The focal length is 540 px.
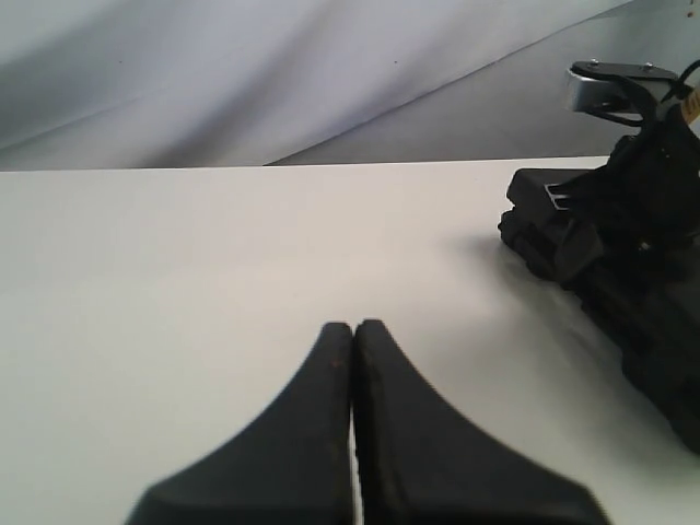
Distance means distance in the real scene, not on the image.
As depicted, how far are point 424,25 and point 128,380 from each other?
71.9 cm

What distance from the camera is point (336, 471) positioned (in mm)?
61

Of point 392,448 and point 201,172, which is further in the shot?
point 201,172

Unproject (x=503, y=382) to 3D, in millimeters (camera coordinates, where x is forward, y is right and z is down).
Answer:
(371, 107, 99)

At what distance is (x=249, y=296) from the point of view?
1.484 feet

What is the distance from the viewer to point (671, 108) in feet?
1.127

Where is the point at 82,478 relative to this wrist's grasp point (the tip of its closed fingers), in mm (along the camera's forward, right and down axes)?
(189, -152, 105)

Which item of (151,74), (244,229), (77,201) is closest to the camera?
(244,229)

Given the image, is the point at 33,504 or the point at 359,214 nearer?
the point at 33,504

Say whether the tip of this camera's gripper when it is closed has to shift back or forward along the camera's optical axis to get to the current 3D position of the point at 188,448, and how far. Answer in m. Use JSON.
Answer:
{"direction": "forward", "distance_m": 0.206}

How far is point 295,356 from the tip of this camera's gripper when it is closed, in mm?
281

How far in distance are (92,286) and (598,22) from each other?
0.873 metres

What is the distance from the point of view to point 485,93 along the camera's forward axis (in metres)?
0.947

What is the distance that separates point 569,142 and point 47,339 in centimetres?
91.7

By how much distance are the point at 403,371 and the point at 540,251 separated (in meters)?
0.393

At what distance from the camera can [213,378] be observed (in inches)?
14.73

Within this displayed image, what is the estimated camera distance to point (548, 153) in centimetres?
102.3

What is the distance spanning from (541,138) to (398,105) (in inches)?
11.16

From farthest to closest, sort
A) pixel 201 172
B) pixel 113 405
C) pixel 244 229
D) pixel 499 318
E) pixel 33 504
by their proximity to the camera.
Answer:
pixel 201 172, pixel 244 229, pixel 499 318, pixel 113 405, pixel 33 504

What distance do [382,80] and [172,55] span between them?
33.8 cm

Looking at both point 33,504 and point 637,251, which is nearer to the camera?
point 33,504

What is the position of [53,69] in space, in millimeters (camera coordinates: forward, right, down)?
(835, -453, -259)

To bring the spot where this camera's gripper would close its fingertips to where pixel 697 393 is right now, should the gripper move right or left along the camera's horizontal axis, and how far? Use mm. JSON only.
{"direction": "right", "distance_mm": 196}

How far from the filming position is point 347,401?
8.5 cm

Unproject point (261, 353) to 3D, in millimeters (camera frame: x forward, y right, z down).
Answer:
(395, -63, 85)

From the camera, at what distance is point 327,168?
0.679 metres

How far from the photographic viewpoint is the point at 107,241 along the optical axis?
52.8 cm
